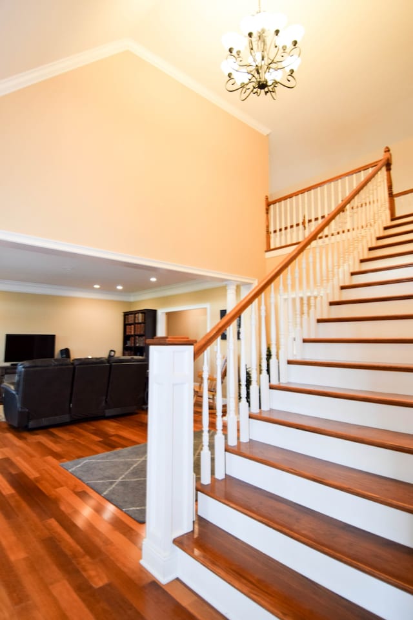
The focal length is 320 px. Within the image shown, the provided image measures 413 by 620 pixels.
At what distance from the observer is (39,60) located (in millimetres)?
3049

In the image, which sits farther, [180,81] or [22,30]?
[180,81]

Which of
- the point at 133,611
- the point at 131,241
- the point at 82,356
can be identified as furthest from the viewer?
the point at 82,356

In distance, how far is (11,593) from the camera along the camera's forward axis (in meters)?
1.67

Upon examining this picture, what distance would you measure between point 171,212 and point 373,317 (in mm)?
2827

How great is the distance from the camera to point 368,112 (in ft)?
17.4

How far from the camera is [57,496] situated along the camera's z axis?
8.84 feet

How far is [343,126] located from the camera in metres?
5.62

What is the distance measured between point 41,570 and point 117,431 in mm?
2829

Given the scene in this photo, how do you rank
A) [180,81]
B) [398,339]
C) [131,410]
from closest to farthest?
[398,339] < [180,81] < [131,410]

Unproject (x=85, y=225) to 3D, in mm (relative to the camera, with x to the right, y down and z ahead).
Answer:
(-1325, -929, 3553)

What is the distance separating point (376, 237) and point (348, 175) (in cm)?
136

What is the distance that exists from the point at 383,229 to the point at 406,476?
346 cm

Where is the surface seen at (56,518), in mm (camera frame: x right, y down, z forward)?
(-1091, 1518, 2359)

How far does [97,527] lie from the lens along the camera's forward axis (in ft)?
7.36

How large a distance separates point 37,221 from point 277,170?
530 centimetres

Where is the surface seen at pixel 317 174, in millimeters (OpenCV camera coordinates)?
(2331, -2844, 6793)

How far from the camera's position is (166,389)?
1.75 meters

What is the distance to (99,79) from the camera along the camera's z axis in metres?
3.80

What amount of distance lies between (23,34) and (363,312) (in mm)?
3593

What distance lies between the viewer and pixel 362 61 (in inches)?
175

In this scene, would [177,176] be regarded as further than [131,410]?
No

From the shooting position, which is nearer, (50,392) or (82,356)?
(50,392)
